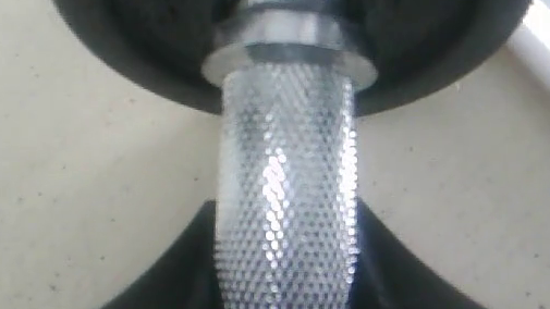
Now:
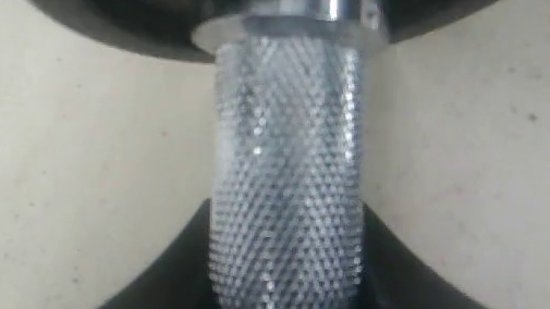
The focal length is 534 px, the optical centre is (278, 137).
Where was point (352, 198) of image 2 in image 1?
moved
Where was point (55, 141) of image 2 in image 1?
[104, 130]
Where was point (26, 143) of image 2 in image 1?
[75, 119]
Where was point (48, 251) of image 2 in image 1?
[53, 233]
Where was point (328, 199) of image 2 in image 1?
moved
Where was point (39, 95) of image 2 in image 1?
[107, 79]
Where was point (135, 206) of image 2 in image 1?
[158, 224]
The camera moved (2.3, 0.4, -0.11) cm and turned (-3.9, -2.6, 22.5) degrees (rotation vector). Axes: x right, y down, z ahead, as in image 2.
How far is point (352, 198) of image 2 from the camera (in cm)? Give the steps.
In image 1: it moved, so can't triangulate
Depth by eye ≈ 8.8 cm
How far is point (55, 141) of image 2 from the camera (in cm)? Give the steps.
In image 1: (104, 130)
Lens distortion: small
Without the rotation = (104, 130) rotated by (3.9, 2.6, -22.5) degrees = (133, 156)
Disparity in x = 133 - 55 = 78 px
Pixels from centre = 133 - 278 = -145 px
Depth = (focal length * move right - pixels from centre * move ahead) / disparity = (534 * 2.3 - (-145) * (-0.11)) / 78 = (1228.2 - 15.95) / 78 = 1212.25 / 78 = 15.5 cm
